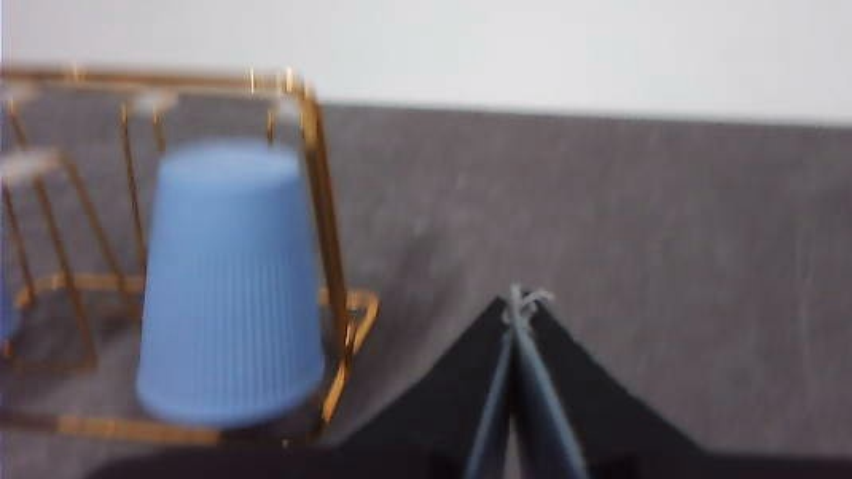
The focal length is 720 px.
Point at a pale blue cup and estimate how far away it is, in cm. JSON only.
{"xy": [231, 336], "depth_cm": 30.0}
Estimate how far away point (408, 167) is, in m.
0.648
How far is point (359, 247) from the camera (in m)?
0.523
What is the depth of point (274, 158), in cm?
31.7
